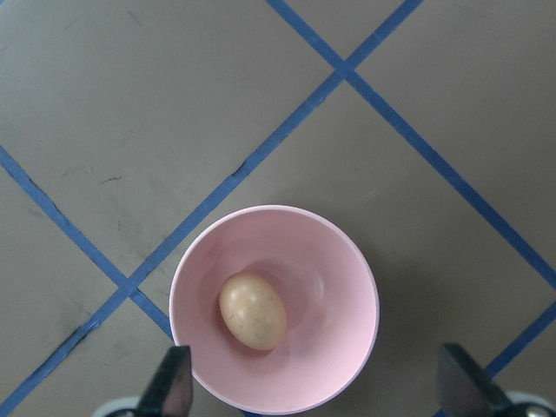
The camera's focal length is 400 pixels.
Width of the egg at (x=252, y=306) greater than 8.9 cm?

no

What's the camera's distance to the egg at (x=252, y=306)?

~10.9 in

